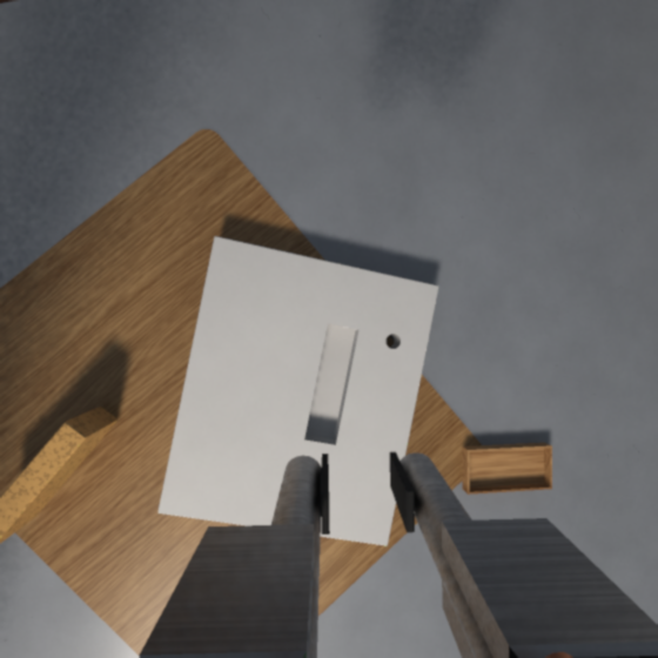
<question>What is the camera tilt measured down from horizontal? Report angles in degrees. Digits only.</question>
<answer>84</answer>
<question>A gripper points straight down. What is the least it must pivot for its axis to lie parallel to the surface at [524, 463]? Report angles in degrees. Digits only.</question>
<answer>90</answer>
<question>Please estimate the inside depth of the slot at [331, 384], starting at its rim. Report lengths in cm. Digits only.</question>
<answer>1.6</answer>
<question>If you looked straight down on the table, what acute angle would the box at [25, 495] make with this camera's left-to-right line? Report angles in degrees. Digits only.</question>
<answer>50</answer>
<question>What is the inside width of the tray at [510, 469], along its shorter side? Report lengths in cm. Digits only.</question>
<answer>3.4</answer>
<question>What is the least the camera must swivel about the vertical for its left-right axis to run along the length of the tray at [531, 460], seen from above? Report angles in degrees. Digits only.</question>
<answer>1</answer>
